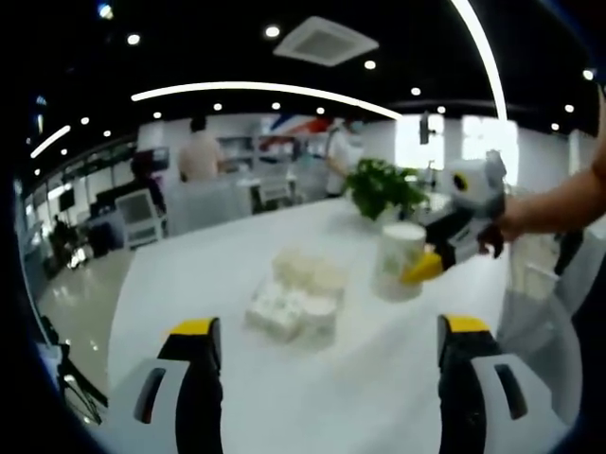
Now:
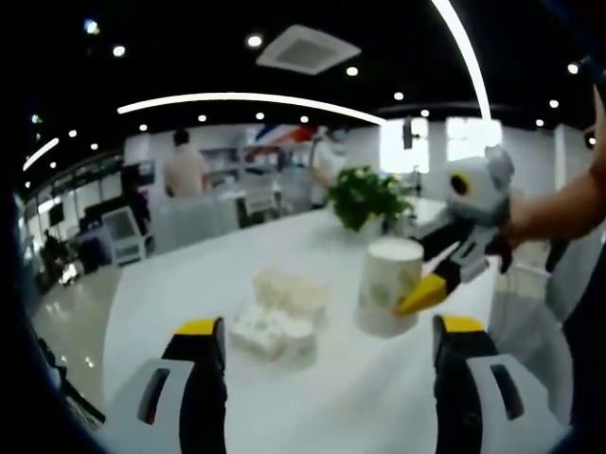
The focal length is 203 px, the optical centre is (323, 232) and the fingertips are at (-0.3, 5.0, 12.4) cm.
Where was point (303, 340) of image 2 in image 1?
[324, 319]
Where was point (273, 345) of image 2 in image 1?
[292, 324]
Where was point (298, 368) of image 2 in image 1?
[317, 348]
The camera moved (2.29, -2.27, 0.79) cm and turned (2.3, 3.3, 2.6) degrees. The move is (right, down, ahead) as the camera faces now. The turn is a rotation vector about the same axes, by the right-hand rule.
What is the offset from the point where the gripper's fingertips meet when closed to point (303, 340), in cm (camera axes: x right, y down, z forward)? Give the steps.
Same point in image 1: (324, 319)
Lens distortion: too large to triangulate
Depth by eye: about 29.0 cm
Right of the camera: about -3.2 cm
Down from the camera: about 17.4 cm
From the fingertips = (right, down, depth) - fingertips = (-3.2, 17.4, 29.0) - (-0.3, 5.0, 12.4) = (-2.9, 12.4, 16.6) cm
Would closing now pinch that exact spot? no
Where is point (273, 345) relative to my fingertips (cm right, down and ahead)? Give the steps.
Same point in image 1: (292, 324)
Lens distortion: too large to triangulate
Depth by eye: about 30.9 cm
Right of the camera: about -8.8 cm
Down from the camera: about 20.0 cm
From the fingertips = (right, down, depth) - fingertips = (-8.8, 20.0, 30.9) - (-0.3, 5.0, 12.4) = (-8.5, 15.0, 18.5) cm
Would closing now pinch that exact spot? no
